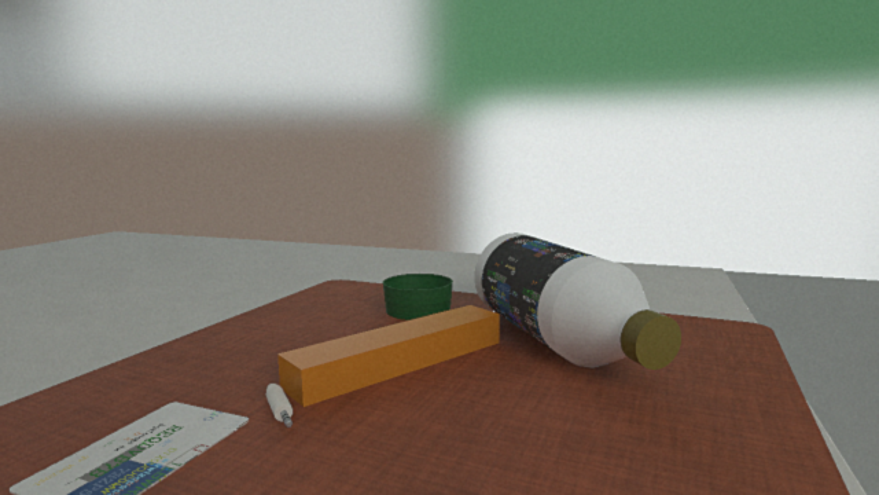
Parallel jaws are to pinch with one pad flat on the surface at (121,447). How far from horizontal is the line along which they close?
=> Around 90°.
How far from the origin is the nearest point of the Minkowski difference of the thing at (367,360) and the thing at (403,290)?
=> Around 4.1 cm.
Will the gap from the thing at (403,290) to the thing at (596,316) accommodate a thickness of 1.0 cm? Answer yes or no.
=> Yes.
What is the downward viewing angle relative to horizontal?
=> Around 10°.
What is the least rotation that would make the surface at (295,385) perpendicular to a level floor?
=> Around 0°.
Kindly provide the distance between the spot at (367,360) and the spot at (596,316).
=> Around 13.6 cm.
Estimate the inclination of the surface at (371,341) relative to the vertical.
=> Around 89°.
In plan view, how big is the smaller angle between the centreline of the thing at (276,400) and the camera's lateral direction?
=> Around 64°.
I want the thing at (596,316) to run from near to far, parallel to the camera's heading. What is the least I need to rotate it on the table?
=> Around 19°.
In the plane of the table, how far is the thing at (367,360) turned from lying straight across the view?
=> Around 40°.
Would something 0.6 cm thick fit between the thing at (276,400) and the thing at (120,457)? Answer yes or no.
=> Yes.
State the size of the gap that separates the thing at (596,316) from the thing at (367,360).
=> Around 0.8 cm.
